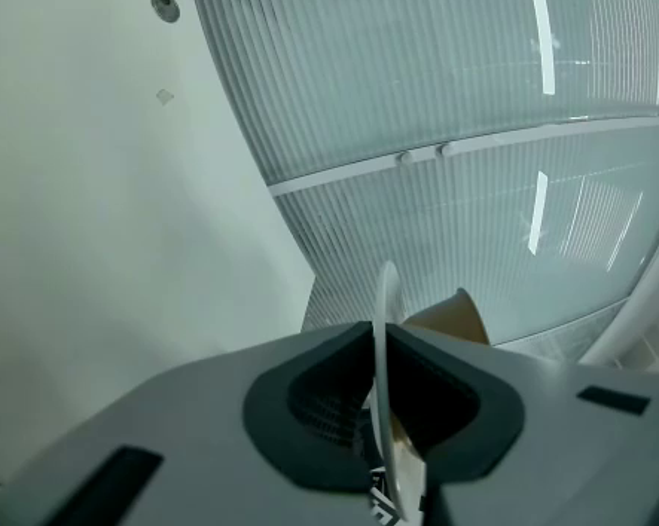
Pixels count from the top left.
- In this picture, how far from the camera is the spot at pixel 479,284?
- It's about 72.5 cm away.
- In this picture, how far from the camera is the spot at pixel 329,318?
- It's about 97.8 cm away.
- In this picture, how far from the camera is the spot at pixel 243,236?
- It's about 42.6 cm away.
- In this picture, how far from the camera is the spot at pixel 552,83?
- It's about 25.2 cm away.
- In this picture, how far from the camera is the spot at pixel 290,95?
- It's about 42.9 cm away.
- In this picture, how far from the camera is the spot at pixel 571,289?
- It's about 67.2 cm away.
